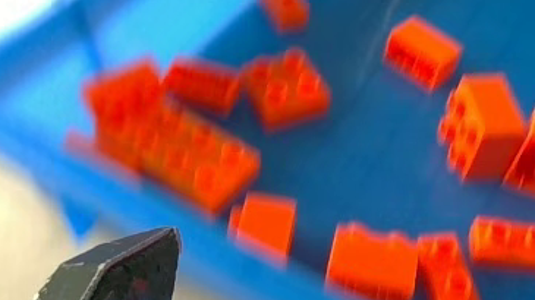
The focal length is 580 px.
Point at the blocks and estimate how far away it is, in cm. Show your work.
Pixel: (493, 126)
Edges: (483, 75), (483, 179)
Span in the image = 179 - 75 = 104 px
True span ~ 4.1 cm
Depth = focal length * true span / span in the image = 580 * 4.1 / 104 = 22.9 cm
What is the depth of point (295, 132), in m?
0.241
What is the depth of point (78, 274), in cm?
7.2
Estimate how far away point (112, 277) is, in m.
0.073
